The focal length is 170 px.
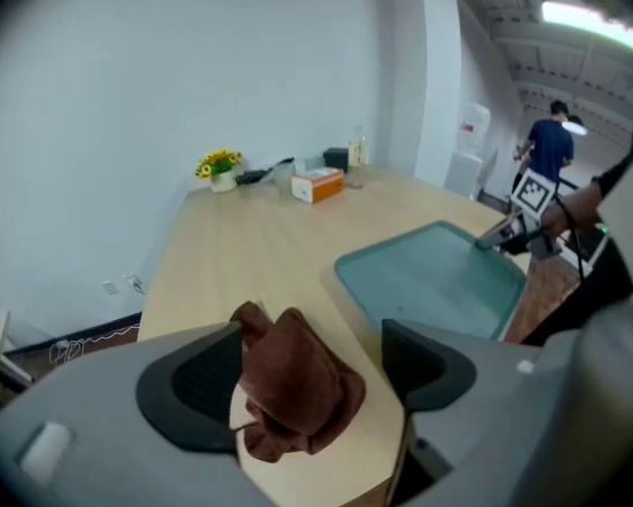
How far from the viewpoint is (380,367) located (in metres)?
0.168

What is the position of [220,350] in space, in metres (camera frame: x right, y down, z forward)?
(-0.040, 0.041, 0.063)

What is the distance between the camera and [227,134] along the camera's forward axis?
630 mm

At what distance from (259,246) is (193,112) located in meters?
0.720

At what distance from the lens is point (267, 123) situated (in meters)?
0.683

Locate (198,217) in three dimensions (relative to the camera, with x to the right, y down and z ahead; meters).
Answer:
(-0.368, -0.109, 0.472)

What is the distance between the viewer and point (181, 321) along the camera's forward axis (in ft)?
0.683

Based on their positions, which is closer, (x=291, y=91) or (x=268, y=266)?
(x=268, y=266)

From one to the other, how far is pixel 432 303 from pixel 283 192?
0.517 meters

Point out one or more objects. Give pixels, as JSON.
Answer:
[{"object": "person", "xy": [546, 151]}, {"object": "cloth", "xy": [291, 381]}]

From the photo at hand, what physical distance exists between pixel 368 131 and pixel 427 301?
115.5 centimetres

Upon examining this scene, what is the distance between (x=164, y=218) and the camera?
26.65 inches

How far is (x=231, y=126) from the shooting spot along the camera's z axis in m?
0.616

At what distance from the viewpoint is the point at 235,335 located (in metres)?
0.076

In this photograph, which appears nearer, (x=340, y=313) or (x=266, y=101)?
(x=340, y=313)

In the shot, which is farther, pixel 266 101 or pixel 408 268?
pixel 266 101

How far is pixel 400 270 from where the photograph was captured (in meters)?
0.278

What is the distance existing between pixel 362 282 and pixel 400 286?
0.060m
